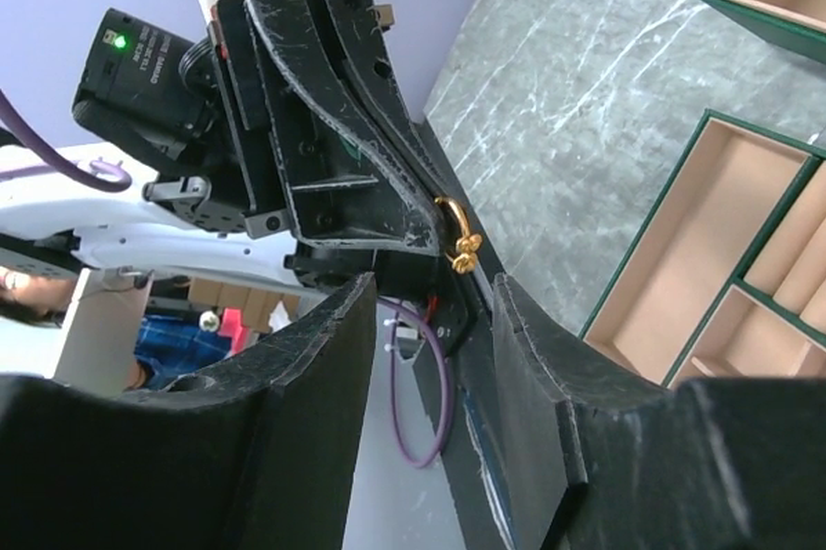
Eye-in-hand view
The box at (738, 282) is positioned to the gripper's right.
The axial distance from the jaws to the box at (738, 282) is 6 centimeters.
